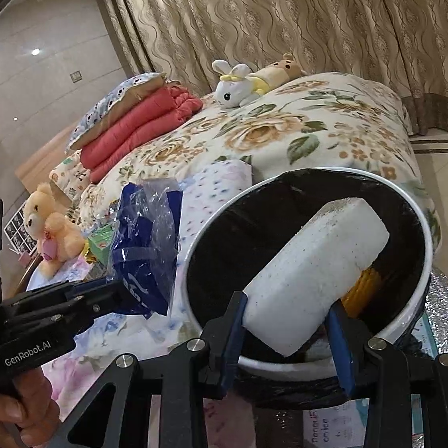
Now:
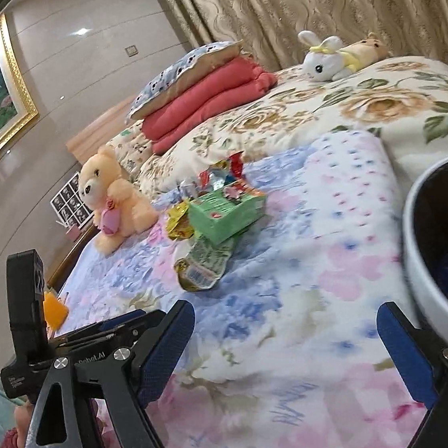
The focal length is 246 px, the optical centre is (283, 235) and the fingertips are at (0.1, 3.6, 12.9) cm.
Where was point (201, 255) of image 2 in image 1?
[97, 275]
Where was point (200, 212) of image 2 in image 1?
[93, 243]
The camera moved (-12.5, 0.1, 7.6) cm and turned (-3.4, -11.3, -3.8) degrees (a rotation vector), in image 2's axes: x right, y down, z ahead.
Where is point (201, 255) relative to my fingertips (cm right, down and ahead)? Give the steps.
Match in image 1: (97, 275)
Lens distortion: too large to triangulate
Depth ≈ 24.8 cm
Right of the camera ≈ -8.7 cm
Down from the camera ≈ 2.2 cm
From the fingertips = (right, down, depth) − fingertips = (-8.7, 2.2, 24.8) − (0.1, 3.6, 12.9) = (-8.8, -1.4, 11.9) cm
Would the fingertips close on that exact spot? no
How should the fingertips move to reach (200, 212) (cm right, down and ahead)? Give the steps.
Match in image 1: (93, 243)
Lens distortion: too large to triangulate
Depth ≈ 24.4 cm
Right of the camera ≈ -8.6 cm
Down from the camera ≈ -2.4 cm
From the fingertips = (right, down, depth) − fingertips = (-8.6, -2.4, 24.4) − (0.1, 3.6, 12.9) = (-8.7, -6.0, 11.5) cm
Would the fingertips close on that exact spot? no
